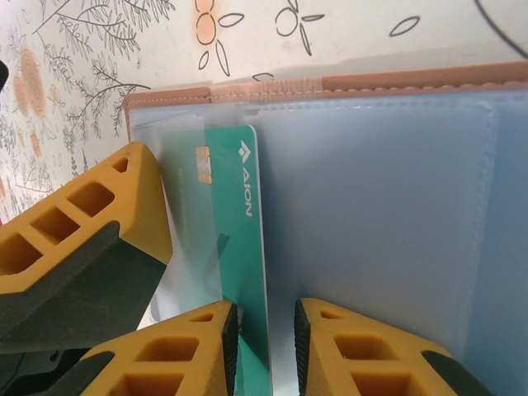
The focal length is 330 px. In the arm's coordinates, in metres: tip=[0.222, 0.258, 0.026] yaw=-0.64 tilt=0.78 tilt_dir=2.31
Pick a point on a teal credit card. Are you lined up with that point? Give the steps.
Teal credit card: at (213, 195)
Where the gripper would land if lowered vertically: (266, 315)
Error right in the picture: about -0.019 m
Error up in the picture: about 0.033 m
Picture right, in the arm's axes = (cos(yaw), sin(yaw)) = (cos(-0.64), sin(-0.64)) = (0.802, -0.597)
Picture up, in the arm's axes = (-sin(yaw), cos(yaw)) = (0.597, 0.802)
Move = error right * picture right + error up * picture up = -0.019 * (0.802, -0.597) + 0.033 * (0.597, 0.802) = (0.004, 0.038) m
Goal = tip + move = (0.222, 0.258) + (0.004, 0.038) = (0.226, 0.296) m
Distance to move = sqrt(0.004^2 + 0.038^2) = 0.038 m
Lined up (within 0.02 m)? 0.038 >= 0.02, so no
